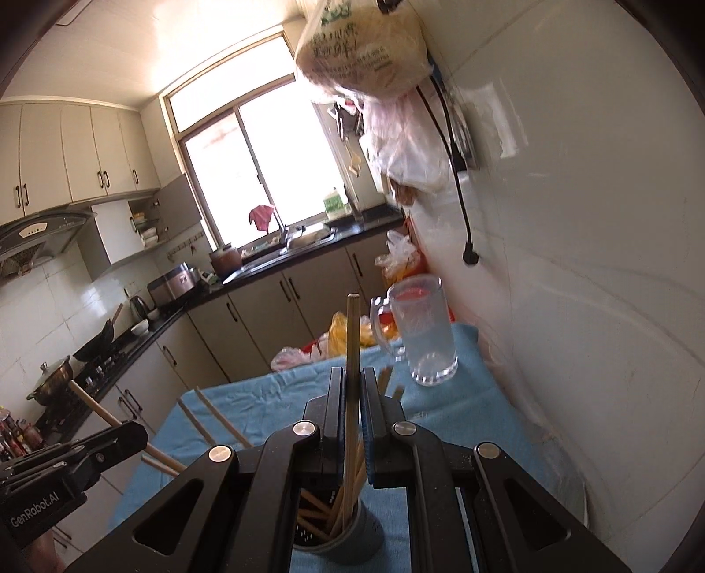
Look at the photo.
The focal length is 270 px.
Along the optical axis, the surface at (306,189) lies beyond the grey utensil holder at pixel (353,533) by 65.6 inches.
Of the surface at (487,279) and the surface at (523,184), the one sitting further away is the surface at (487,279).
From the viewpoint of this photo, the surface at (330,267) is 55.7 inches away.
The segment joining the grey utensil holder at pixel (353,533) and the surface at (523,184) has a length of 17.0 inches.
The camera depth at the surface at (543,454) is 12.6 inches.
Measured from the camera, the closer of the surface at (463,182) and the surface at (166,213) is the surface at (463,182).
